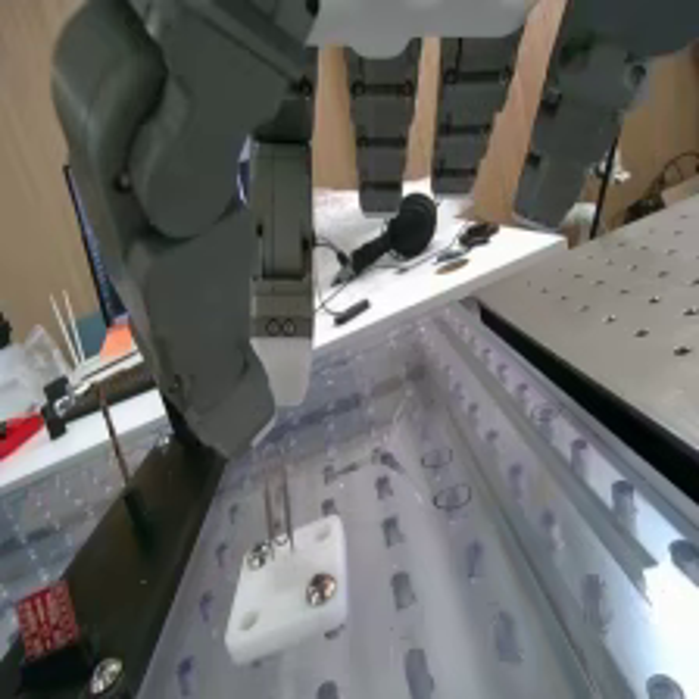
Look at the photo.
> What's the small white block @ (269, 613)'s width?
[A] 0.016 metres
[B] 0.027 metres
[B]
> Looking at this photo, what's the depth of the small white block @ (269, 613)?
[A] 0.137 metres
[B] 0.241 metres
[C] 0.423 metres
[D] 0.078 metres
[A]
> What would a ruler say the small white block @ (269, 613) is, lengthwise?
[A] 0.039 metres
[B] 0.056 metres
[C] 0.081 metres
[D] 0.027 metres
[A]
